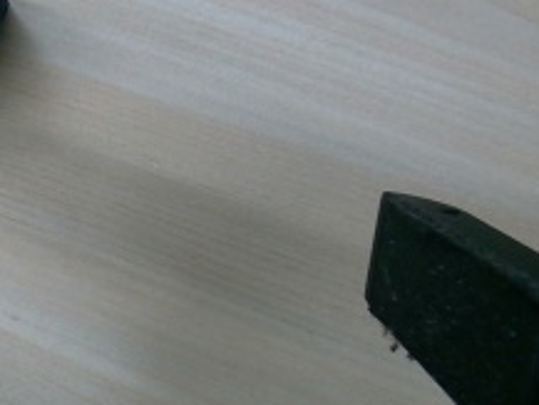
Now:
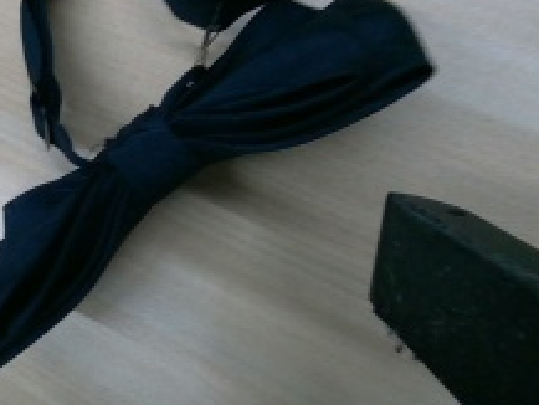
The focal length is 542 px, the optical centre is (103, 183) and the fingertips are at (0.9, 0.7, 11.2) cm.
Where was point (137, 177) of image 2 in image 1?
out of view
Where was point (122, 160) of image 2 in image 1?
out of view
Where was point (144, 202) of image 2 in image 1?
out of view
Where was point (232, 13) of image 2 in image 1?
out of view
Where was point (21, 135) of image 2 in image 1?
out of view
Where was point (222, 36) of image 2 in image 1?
out of view
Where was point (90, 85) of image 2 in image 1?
out of view
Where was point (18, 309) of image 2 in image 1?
out of view
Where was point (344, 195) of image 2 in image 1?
[4, 145]
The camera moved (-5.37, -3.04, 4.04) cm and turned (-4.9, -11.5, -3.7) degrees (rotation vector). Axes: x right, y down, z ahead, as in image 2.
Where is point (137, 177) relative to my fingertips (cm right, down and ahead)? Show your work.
Same point in image 1: out of view, so can't triangulate
Depth by eye ≈ 12.1 cm
Right of the camera = (x − centre x) × depth / focal length = (137 − 103) × 12.1 / 542 = 0.8 cm
Down from the camera = (y − centre y) × depth / focal length = (177 − 183) × 12.1 / 542 = -0.1 cm
From the fingertips = (right, down, depth) − fingertips = (0.8, -0.1, 12.1) − (0.9, 0.7, 11.2) = (-0.1, -0.8, 0.9) cm
Would the fingertips close on that exact spot? maybe
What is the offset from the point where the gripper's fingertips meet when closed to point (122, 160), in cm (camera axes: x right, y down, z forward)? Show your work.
Same point in image 1: out of view, so can't triangulate
Depth by eye ≈ 12.1 cm
Right of the camera = (x − centre x) × depth / focal length = (122 − 103) × 12.1 / 542 = 0.4 cm
Down from the camera = (y − centre y) × depth / focal length = (160 − 183) × 12.1 / 542 = -0.5 cm
From the fingertips = (right, down, depth) − fingertips = (0.4, -0.5, 12.1) − (0.9, 0.7, 11.2) = (-0.5, -1.2, 0.9) cm
Would the fingertips close on that exact spot? maybe
